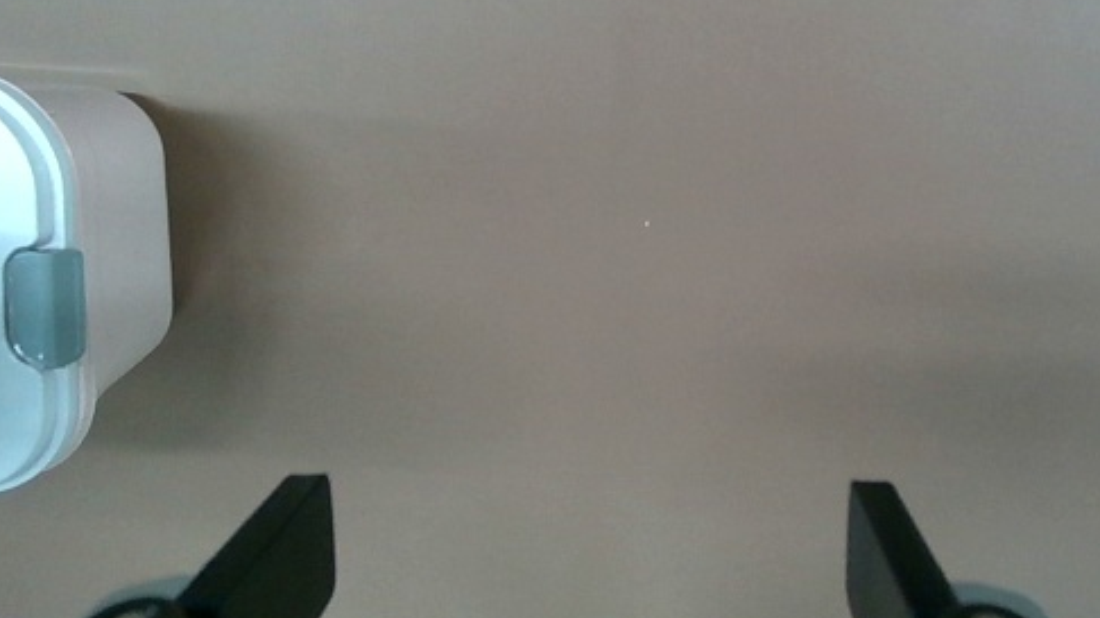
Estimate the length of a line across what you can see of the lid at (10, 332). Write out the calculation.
True size ~ 22.3 cm
Opposite edges: (10, 84), (10, 485)
Apparent size = 485 - 84 = 401 px
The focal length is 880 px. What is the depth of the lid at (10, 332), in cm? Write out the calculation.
Depth = focal length * true size / apparent size = 880 * 22.3 / 401 = 48.9 cm
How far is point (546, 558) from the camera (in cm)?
65.1
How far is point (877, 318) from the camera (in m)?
0.617
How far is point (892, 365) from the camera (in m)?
0.623
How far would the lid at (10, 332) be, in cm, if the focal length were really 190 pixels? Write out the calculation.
Depth = focal length * true size / apparent size = 190 * 22.3 / 401 = 10.6 cm
